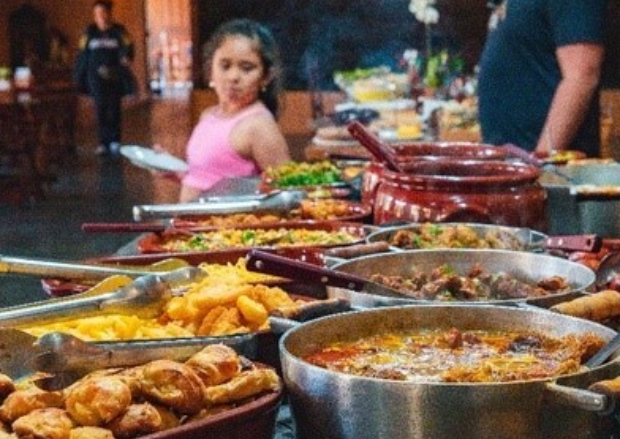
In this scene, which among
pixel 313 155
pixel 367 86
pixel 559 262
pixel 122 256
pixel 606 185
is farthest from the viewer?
pixel 367 86

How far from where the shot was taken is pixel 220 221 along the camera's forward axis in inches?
93.2

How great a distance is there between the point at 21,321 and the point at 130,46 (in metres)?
11.5

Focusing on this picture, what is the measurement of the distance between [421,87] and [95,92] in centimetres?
638

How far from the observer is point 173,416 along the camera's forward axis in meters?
1.13

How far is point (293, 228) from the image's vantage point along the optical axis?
228 cm

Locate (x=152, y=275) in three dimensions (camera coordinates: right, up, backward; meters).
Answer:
(-0.20, -0.07, -1.50)

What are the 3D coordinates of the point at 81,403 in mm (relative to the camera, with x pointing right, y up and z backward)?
(-215, -174, -1099)

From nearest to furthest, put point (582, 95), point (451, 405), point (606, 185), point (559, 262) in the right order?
point (451, 405)
point (559, 262)
point (606, 185)
point (582, 95)

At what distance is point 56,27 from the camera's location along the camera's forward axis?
15246 mm

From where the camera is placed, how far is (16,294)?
18.1ft

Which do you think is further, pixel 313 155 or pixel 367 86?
pixel 367 86

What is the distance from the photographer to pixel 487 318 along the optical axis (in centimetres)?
132

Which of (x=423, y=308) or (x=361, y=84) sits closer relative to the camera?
(x=423, y=308)

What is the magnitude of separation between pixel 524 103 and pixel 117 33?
9.54 m

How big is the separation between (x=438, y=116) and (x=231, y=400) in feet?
12.2

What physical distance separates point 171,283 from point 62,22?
14.4m

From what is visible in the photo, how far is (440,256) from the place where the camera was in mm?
1630

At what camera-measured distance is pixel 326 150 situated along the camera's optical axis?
172 inches

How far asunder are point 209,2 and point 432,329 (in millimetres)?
12679

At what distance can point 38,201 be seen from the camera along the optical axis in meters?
8.84

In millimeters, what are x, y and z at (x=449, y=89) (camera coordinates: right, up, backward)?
(755, 705, -6130)

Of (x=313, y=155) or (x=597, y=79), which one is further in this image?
(x=313, y=155)
